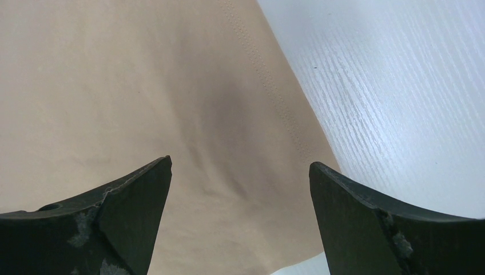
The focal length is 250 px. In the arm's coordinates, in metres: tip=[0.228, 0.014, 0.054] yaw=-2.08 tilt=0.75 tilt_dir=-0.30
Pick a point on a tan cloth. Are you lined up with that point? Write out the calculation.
Tan cloth: pixel (142, 79)
Where the gripper would land if lowered vertically: (250, 151)
Gap right in the picture ≈ -0.088 m
Gap up in the picture ≈ 0.055 m
Picture right, in the arm's axes = (cos(yaw), sin(yaw)) = (cos(-2.08), sin(-2.08)) = (-0.487, -0.873)
Picture up, in the arm's axes = (-sin(yaw), cos(yaw)) = (0.873, -0.487)
Move = gap right × picture right + gap up × picture up = -0.088 × (-0.487, -0.873) + 0.055 × (0.873, -0.487) = (0.091, 0.050) m
Target = tip + move = (0.228, 0.014) + (0.091, 0.050) = (0.319, 0.064) m
Length of the move = √(0.091² + 0.050²) = 0.104 m
Lined up (within 0.02 m)? 0.104 ≥ 0.02, so no
